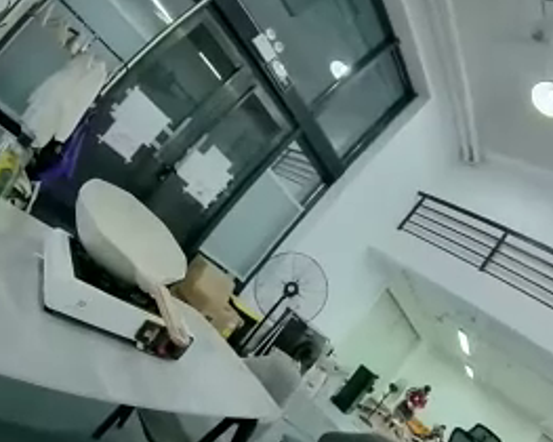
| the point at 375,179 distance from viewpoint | 429 centimetres |
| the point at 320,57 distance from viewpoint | 378 centimetres |
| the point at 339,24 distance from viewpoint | 375 centimetres |
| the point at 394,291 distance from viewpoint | 538 centimetres |
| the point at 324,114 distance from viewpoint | 404 centimetres |
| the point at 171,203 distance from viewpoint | 334 centimetres |
